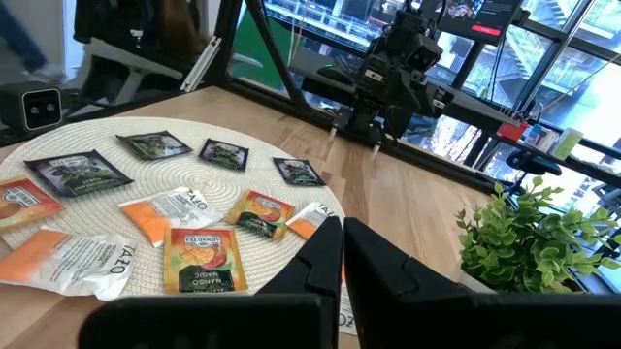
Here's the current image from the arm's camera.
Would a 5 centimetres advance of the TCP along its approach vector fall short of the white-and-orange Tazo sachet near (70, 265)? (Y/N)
Y
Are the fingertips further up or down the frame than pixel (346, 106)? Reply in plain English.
The fingertips are further down in the frame.
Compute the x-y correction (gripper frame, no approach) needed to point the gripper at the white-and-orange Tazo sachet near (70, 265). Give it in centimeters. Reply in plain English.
The alignment correction needed for the white-and-orange Tazo sachet near (70, 265) in the gripper frame is 18.7 centimetres to the left and 8.4 centimetres down.
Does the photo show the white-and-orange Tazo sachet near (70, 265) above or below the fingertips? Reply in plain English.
The white-and-orange Tazo sachet near (70, 265) appears below the fingertips in the photo.
